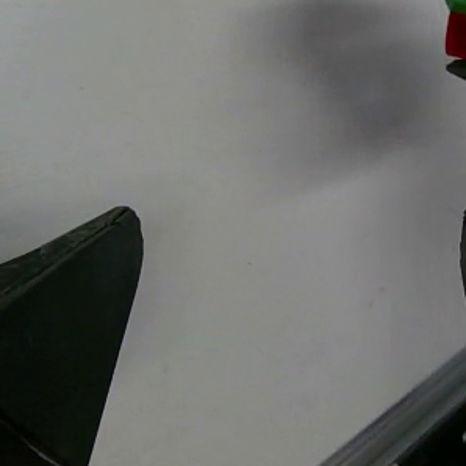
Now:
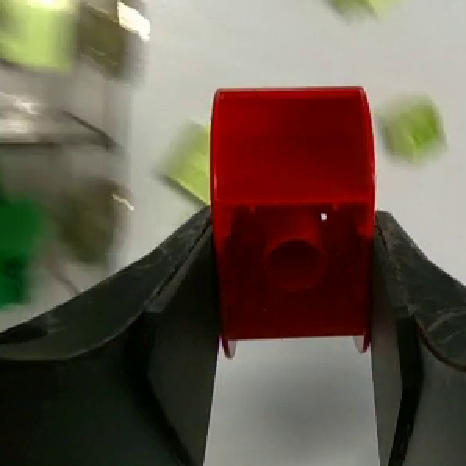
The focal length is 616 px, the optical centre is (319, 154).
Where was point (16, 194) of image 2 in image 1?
out of view
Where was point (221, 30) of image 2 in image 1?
out of view
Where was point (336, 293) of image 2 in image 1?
moved
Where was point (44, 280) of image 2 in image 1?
out of view
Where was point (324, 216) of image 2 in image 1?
moved
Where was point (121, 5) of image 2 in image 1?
out of view
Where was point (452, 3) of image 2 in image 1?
out of view
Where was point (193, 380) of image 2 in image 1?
on the gripper
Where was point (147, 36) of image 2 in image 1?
out of view
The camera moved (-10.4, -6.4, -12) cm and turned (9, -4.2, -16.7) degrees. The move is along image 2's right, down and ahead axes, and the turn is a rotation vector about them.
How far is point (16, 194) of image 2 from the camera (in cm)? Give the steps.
In image 1: out of view, so can't triangulate
Estimated depth: about 27.2 cm
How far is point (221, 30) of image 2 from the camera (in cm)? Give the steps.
In image 1: out of view, so can't triangulate
Estimated depth: about 32.5 cm
